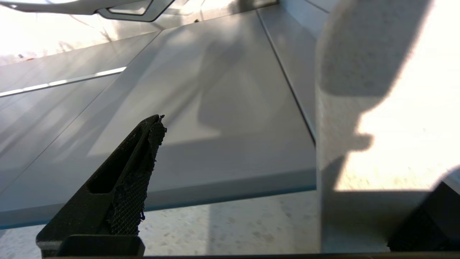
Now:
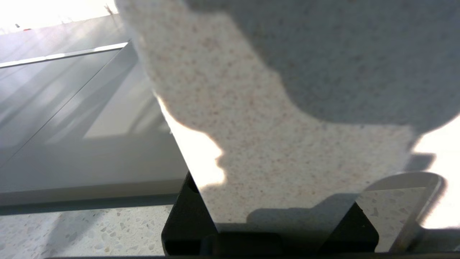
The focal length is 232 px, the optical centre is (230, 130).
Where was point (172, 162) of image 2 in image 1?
[170, 176]
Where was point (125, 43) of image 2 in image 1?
[124, 67]
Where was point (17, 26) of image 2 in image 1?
[20, 56]
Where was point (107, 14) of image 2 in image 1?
[107, 41]
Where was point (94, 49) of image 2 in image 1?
[95, 74]
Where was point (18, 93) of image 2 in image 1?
[21, 119]
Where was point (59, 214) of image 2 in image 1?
hidden
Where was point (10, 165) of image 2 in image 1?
[14, 187]
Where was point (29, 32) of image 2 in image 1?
[32, 61]
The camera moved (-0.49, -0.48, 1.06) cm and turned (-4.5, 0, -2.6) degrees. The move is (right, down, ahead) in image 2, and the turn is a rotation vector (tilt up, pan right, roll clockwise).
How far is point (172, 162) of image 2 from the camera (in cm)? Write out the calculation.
In image 1: (170, 176)
Lens distortion: small
With the camera's turn undone = (170, 176) rotated by (4.5, 0, 2.6) degrees = (169, 155)
Disparity in y = 155 - 162 = -7 px, too small to triangulate
Estimated depth ≈ 19.1 cm
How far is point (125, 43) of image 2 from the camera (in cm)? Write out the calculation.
In image 1: (124, 67)
Lens distortion: small
With the camera's turn undone = (124, 67) rotated by (4.5, 0, 2.6) degrees = (125, 42)
Disparity in y = 42 - 43 = -1 px, too small to triangulate
Estimated depth ≈ 46.7 cm
